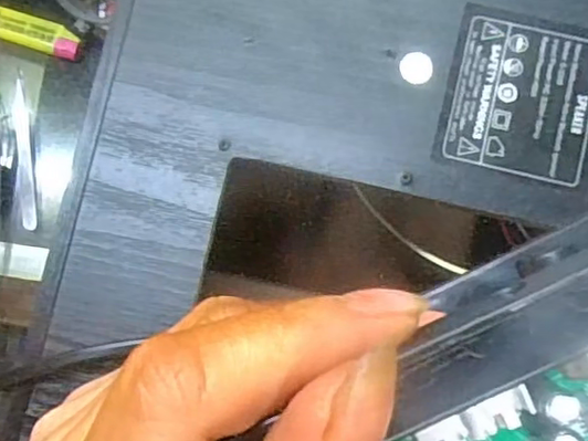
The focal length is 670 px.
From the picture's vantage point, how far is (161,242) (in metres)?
0.214

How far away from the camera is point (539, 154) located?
0.220 meters

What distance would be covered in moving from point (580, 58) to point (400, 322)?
14.3 cm

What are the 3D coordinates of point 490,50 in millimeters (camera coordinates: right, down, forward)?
(63, -55, 224)

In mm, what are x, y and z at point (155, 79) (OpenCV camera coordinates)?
(-45, -46, 215)

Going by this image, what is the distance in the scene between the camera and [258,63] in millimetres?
218

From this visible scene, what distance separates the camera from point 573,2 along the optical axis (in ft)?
0.745

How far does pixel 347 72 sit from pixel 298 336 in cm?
12.6

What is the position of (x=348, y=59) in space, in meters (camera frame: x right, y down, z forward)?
(0.017, -0.052, 0.221)

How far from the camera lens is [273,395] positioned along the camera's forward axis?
11.3 cm

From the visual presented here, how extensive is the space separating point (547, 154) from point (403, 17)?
0.207 feet

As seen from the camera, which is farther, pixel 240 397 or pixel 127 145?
pixel 127 145

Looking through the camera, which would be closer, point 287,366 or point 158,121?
point 287,366

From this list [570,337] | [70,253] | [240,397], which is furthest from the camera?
[70,253]

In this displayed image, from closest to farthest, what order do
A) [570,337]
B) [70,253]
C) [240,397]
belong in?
[240,397]
[570,337]
[70,253]

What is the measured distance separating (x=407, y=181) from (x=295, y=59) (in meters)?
0.053

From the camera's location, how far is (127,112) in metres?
0.214

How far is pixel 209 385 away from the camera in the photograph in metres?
0.107

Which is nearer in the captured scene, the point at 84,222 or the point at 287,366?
the point at 287,366

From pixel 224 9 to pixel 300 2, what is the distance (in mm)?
25

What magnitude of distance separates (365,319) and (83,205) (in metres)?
0.125

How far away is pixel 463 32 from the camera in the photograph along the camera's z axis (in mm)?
223

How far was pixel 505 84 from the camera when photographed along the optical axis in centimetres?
22.3
